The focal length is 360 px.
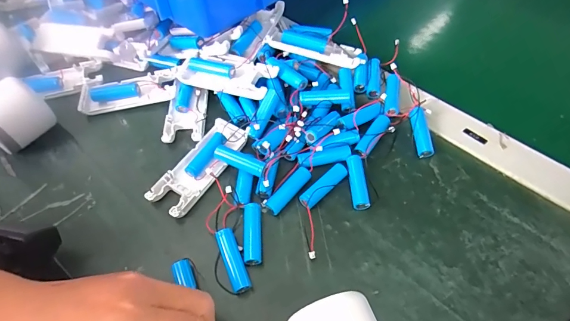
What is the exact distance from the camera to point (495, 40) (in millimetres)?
726

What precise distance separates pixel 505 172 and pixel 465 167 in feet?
0.12

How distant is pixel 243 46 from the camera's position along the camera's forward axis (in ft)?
1.31

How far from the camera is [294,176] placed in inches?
12.92

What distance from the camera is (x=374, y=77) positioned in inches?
15.18

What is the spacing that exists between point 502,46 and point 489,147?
50.3 cm

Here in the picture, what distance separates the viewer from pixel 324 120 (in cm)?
35.1

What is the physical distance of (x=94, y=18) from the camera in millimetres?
460

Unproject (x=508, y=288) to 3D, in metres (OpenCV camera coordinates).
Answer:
(0.173, 0.099, 0.281)

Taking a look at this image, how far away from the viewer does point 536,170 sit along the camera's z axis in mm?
335

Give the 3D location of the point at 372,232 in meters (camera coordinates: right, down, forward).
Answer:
(0.074, 0.061, 0.307)

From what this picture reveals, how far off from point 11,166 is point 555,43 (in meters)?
0.90

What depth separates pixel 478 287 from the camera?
28.1 cm

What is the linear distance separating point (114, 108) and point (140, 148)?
0.06 metres

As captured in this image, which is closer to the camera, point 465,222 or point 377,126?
point 465,222

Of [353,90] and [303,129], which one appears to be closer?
[303,129]

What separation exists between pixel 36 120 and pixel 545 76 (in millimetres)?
879

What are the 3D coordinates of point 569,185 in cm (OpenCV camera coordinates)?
(25.4, 2.3, 32.4)

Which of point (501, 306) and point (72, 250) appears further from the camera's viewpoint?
point (72, 250)

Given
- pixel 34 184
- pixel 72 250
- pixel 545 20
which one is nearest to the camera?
pixel 72 250

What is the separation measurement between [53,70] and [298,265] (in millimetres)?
363

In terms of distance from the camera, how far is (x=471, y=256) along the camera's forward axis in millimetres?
294

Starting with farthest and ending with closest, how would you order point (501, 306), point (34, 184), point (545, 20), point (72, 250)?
point (545, 20) > point (34, 184) > point (72, 250) > point (501, 306)
